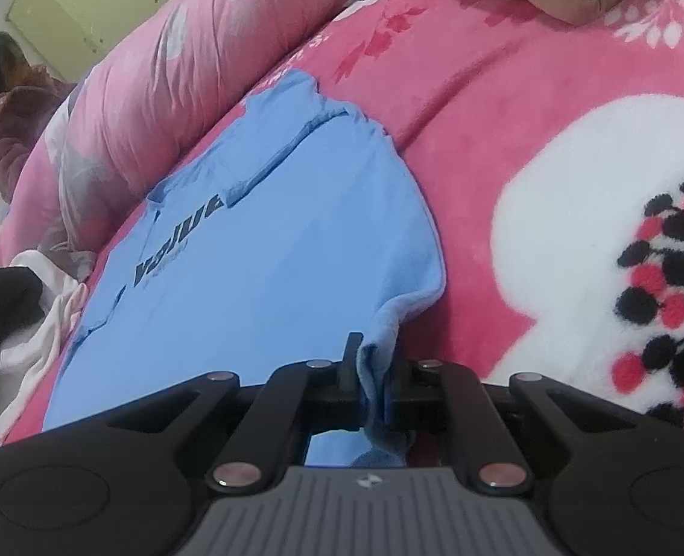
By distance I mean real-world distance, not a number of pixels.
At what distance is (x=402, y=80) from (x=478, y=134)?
0.156 meters

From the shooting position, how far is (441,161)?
0.225 meters

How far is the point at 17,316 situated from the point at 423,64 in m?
0.705

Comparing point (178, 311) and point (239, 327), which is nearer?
point (239, 327)

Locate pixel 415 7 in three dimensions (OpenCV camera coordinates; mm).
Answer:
(84, -319, 460)

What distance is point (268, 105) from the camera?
20.72 inches

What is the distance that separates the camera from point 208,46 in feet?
2.157

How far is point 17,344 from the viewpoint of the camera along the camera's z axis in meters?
0.590

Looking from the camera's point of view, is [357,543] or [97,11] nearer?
[357,543]

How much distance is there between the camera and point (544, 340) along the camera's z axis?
12.0 centimetres

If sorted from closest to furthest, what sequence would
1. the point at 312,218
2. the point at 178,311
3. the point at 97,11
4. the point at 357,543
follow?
1. the point at 357,543
2. the point at 312,218
3. the point at 178,311
4. the point at 97,11

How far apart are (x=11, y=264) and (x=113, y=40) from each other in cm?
183.9

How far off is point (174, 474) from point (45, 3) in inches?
108.01

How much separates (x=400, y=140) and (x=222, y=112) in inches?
22.48

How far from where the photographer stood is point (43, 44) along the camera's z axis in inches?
74.24

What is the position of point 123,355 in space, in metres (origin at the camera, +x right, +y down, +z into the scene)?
(-0.192, 0.071, 0.360)

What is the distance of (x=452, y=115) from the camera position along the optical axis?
0.249 m

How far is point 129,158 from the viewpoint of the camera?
723 mm

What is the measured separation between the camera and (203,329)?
0.820ft

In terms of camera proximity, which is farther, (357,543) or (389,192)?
(389,192)

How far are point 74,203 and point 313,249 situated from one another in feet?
2.386

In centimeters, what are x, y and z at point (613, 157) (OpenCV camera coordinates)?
(10.1, -4.3, 14.2)

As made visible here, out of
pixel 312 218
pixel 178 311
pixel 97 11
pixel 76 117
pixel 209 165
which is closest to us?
pixel 312 218
